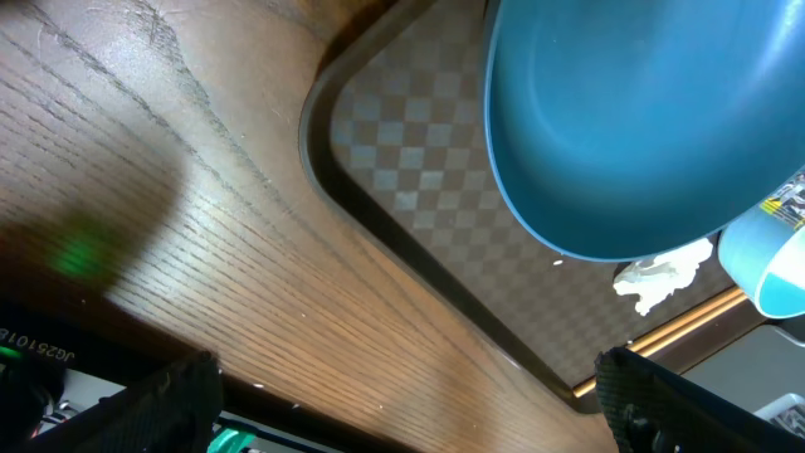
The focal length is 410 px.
(1) If this photo were rotated 180 degrees, which side would the light-blue cup at pixel [761, 246] be on, left or right?
[a] right
[b] left
Solution: b
(2) If the photo were rotated a quarter turn clockwise, would the wider light-blue dish at pixel [644, 92] end up nearer the bottom or top?
[a] bottom
[b] top
Solution: a
(3) If the camera pans right, will the wider light-blue dish at pixel [644, 92] drift toward the middle of the frame?
[a] no
[b] yes
Solution: b
(4) To set a cup down as far from the light-blue cup at pixel [761, 246] as possible, which side of the image should it go on, right or left?
[a] right
[b] left
Solution: b
